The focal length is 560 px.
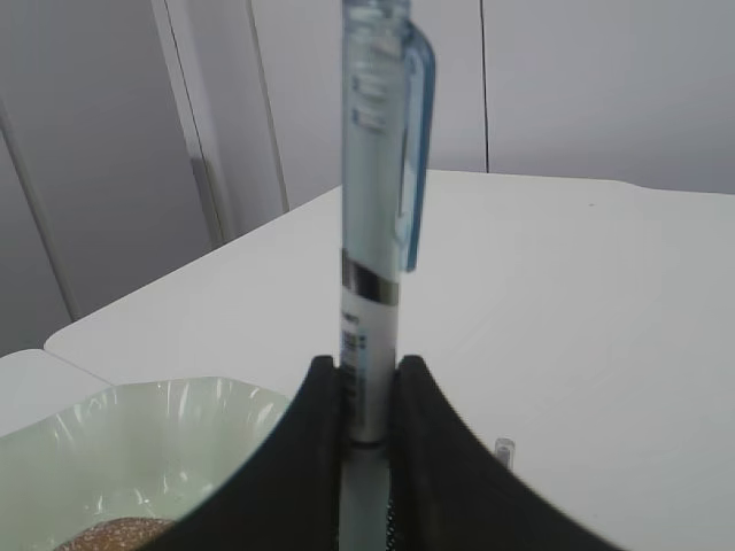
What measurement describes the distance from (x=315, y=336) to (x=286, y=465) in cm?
43.7

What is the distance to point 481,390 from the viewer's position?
1.347 feet

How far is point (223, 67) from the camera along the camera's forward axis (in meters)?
1.164

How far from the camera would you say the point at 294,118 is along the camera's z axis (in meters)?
1.082

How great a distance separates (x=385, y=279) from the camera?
0.328 feet

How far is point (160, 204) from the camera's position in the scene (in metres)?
1.171

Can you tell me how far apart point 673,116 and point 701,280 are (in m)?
0.337

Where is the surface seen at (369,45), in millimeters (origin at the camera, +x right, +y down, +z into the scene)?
(0, -32, 88)

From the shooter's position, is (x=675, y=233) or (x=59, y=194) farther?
(x=59, y=194)

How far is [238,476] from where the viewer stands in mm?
76

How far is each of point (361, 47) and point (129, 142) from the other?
43.89 inches

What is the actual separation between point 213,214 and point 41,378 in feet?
3.106

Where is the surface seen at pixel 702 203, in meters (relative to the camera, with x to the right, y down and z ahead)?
(0.387, -0.058, 0.661)

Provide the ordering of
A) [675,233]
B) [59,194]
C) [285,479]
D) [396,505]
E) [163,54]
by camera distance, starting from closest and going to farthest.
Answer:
[285,479], [396,505], [675,233], [59,194], [163,54]

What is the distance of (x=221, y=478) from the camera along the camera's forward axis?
0.353m

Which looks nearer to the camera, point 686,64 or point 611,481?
point 611,481

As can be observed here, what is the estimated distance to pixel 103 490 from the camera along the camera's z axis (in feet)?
1.146

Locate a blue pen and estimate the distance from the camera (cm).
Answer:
(372, 206), 9.6 cm
